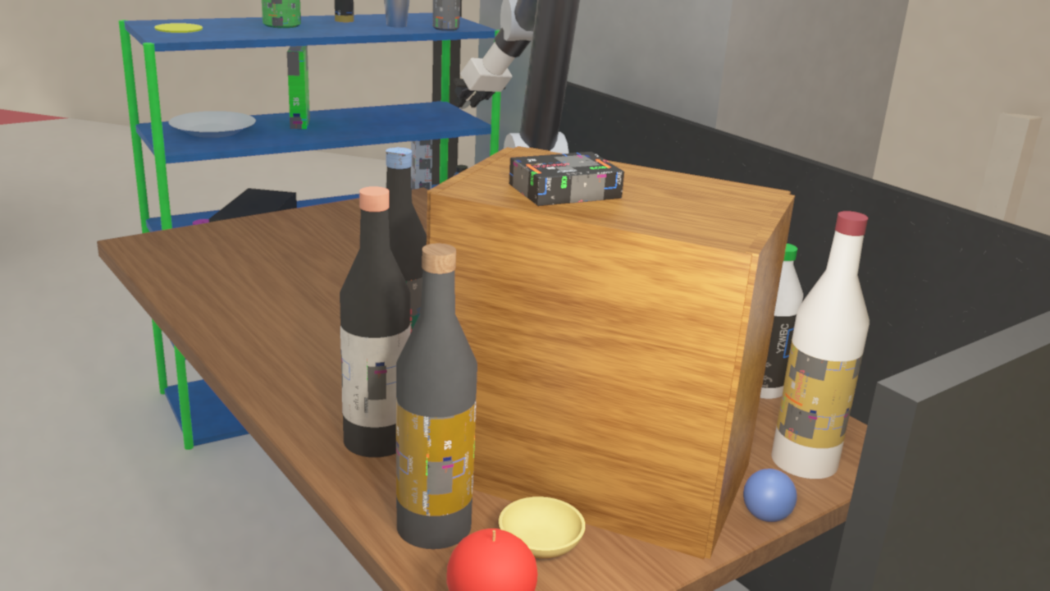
Looking at this photo, what's the depth of point [618, 301]? About 35.9 inches
How far is point [724, 232] from where the picture was taken? About 35.2 inches
What's the camera depth reading for point [824, 332]? About 41.2 inches
What distance separates the bottle seen at [372, 333] from the ball seen at [769, 495]? About 17.5 inches
Is it more than 20 inches from the camera to the bottle seen at [372, 333]? Yep
